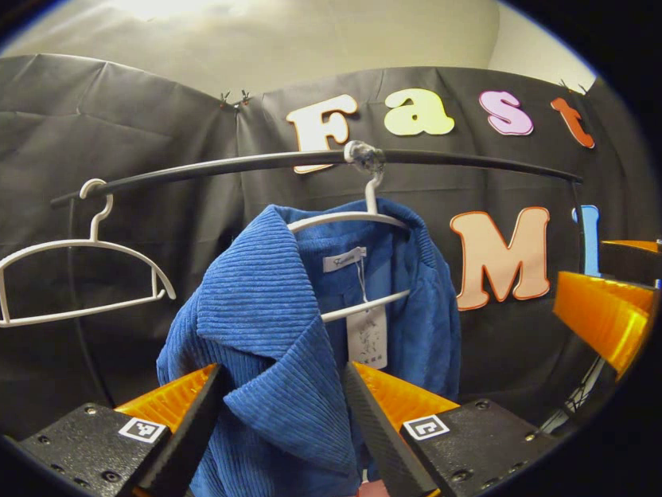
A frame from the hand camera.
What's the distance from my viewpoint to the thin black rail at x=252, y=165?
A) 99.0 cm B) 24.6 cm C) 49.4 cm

B

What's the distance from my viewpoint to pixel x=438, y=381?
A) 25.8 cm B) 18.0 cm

A

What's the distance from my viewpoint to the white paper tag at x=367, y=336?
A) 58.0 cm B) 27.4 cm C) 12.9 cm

B

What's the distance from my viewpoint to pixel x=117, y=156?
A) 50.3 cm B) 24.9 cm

A

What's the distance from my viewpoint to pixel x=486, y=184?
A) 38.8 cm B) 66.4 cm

B

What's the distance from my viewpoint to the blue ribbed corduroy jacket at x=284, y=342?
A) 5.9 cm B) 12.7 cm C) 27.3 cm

B

